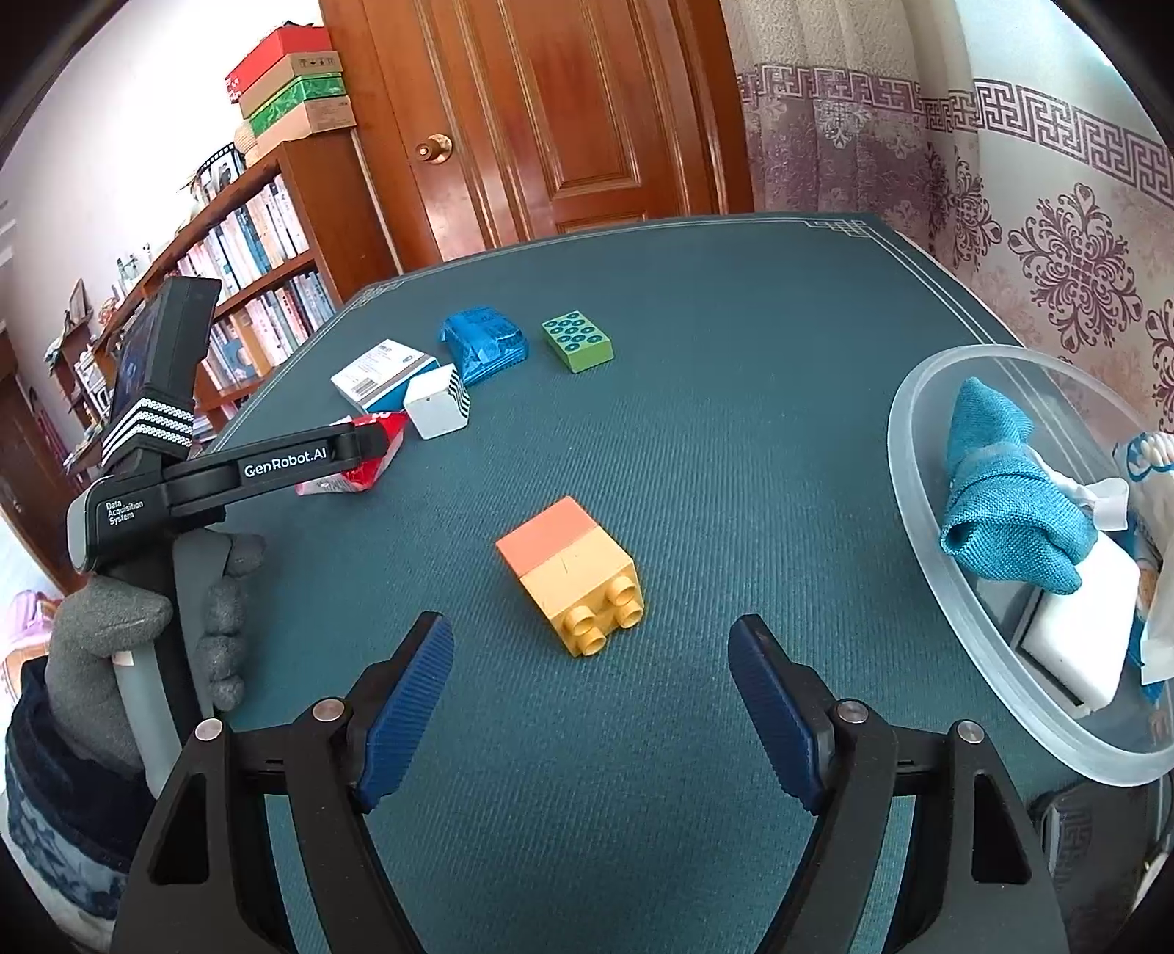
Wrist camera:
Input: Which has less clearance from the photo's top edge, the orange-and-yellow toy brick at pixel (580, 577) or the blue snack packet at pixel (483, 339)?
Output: the blue snack packet
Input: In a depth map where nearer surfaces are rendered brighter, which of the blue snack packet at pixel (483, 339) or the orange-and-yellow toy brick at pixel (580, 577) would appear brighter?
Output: the orange-and-yellow toy brick
